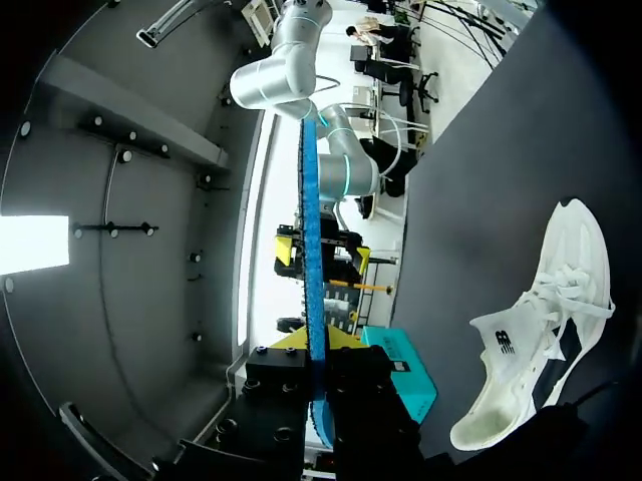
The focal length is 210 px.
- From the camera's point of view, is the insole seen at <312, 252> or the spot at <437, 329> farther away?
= spot at <437, 329>
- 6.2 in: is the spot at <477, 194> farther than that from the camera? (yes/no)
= Yes.
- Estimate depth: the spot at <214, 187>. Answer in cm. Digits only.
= 308.1
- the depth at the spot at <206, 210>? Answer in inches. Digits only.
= 122.2
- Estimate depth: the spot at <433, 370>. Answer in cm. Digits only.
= 40.4
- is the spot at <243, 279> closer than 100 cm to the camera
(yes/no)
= No.
